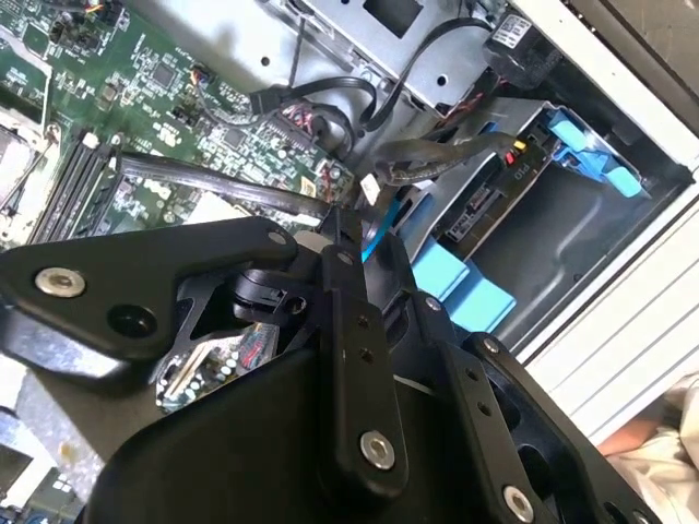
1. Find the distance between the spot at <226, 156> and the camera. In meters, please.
Estimated at 0.306 meters.
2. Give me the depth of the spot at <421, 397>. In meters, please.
The depth is 0.088 meters.
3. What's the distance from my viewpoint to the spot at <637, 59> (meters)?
0.153 meters or so.
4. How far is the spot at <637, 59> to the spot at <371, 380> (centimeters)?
Roughly 15.6 centimeters in a straight line.
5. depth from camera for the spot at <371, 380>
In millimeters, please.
Around 77 millimeters.
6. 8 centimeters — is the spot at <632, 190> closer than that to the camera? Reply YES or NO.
NO
